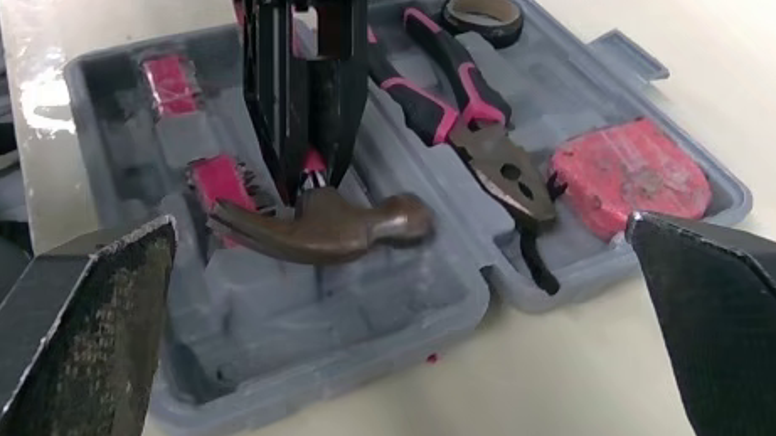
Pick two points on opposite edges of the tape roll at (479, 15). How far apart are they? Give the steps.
True span ≈ 4.1 cm
Endpoints: (445, 4), (520, 29)
Span in pixels = √((520 - 445)² + (29 - 4)²) = 79 px
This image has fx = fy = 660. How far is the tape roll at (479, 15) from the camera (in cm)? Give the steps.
Distance from the camera = focal length · true span / span in pixels = 660 · 4.1 / 79 = 34.3 cm
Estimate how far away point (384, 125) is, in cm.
28.5
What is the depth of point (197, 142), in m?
0.275
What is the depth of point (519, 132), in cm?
29.3
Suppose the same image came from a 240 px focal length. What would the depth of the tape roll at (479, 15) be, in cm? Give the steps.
Distance from the camera = focal length · true span / span in pixels = 240 · 4.1 / 79 = 12.5 cm
